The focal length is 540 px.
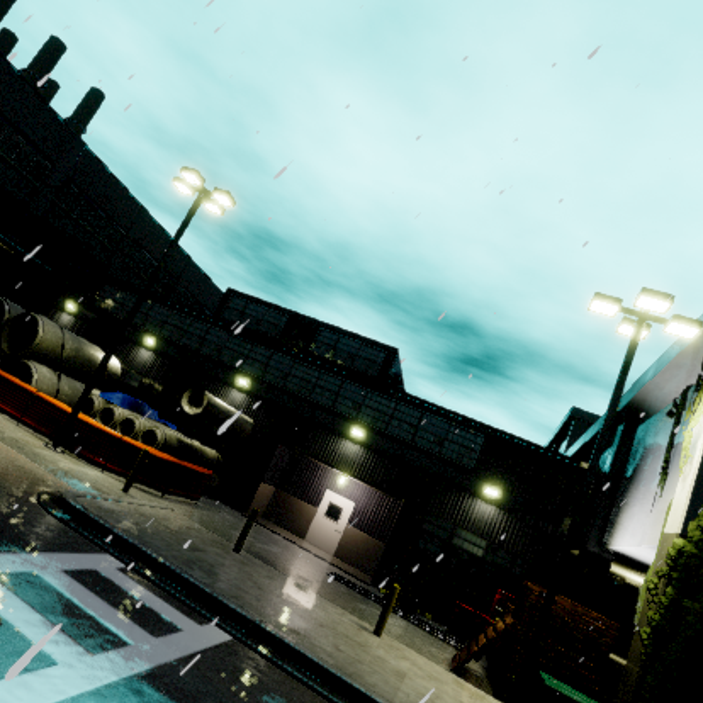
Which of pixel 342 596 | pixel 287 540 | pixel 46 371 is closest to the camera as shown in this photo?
pixel 342 596

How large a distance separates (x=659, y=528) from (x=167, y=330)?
22.7 metres

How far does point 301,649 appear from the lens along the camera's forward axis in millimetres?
9135

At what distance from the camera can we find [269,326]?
100.0 feet

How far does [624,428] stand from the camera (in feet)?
75.2

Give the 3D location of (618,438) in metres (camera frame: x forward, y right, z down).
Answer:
(22.91, 10.51, 3.46)

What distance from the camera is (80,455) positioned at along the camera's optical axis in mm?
16673

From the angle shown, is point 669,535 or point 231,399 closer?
point 669,535

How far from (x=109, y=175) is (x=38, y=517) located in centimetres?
3205

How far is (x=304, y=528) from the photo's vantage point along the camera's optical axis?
2531cm

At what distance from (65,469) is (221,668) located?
920 cm

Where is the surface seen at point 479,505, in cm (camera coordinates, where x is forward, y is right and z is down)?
(2248, 497, 610)

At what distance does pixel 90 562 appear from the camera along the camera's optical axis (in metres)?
8.87

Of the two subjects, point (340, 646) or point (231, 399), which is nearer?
point (340, 646)

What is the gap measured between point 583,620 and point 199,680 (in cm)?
1030

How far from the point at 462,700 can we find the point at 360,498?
14.1 m

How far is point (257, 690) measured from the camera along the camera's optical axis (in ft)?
24.6

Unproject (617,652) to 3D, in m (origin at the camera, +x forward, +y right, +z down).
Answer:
(29.45, 13.19, 15.16)

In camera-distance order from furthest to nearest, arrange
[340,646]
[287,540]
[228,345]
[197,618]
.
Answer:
[228,345]
[287,540]
[340,646]
[197,618]

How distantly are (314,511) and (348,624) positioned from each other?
1281cm

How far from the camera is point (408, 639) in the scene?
15451 mm

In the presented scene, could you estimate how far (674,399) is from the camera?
1871 centimetres

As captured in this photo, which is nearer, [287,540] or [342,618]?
[342,618]
